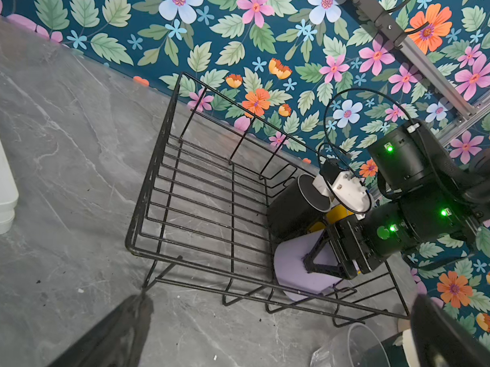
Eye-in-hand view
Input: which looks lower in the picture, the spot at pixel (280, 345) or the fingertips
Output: The spot at pixel (280, 345) is lower in the picture.
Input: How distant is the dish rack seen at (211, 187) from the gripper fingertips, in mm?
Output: Around 433 mm, I'd say.
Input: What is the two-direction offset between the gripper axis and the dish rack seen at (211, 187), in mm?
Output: Move the gripper 124 mm to the left and 186 mm down.
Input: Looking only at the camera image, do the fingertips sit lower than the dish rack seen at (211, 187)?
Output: Yes.
